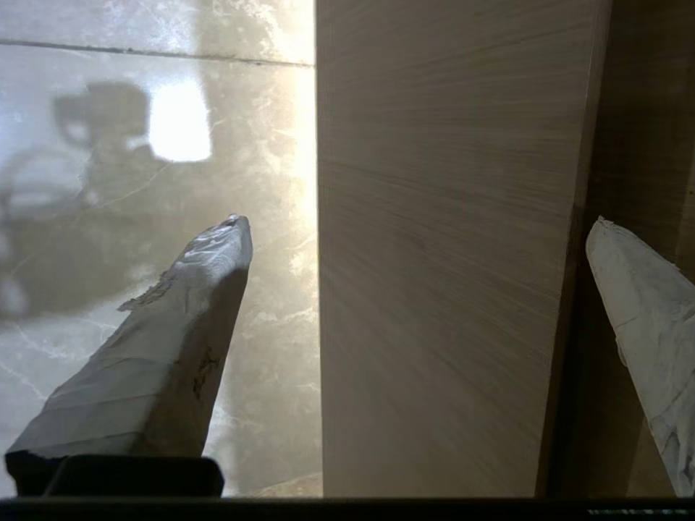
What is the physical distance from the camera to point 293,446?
2.288ft

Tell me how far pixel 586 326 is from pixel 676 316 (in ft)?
0.22

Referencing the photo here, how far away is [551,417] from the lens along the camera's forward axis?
157 mm

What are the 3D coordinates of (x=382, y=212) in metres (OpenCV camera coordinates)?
(0.020, -0.026, 0.257)

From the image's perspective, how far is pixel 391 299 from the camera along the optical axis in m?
0.26

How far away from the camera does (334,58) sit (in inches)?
12.35

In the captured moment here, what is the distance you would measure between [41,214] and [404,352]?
1.462 feet

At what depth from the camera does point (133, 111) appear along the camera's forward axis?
51.8 centimetres

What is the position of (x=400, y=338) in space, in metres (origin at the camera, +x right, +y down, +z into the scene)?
(0.030, 0.043, 0.260)

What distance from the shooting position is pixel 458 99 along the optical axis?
17.6 cm

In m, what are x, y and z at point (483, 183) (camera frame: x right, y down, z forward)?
(0.050, -0.028, 0.169)

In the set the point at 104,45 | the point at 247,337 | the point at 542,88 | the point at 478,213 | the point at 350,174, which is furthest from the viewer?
the point at 247,337

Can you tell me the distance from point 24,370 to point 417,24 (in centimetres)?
56.6

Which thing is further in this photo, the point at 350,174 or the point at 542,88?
the point at 350,174

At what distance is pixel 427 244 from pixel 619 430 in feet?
0.36

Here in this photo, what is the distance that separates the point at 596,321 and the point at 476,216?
58 mm

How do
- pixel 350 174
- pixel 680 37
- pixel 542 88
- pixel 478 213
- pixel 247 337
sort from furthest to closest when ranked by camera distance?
pixel 247 337 → pixel 350 174 → pixel 478 213 → pixel 542 88 → pixel 680 37

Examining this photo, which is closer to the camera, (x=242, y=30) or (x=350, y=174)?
(x=350, y=174)

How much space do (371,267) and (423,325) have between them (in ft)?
0.21

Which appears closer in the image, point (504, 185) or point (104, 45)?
point (504, 185)

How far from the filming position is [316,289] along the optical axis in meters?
0.65

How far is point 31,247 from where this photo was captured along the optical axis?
20.38 inches

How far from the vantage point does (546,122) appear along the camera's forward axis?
0.457 ft
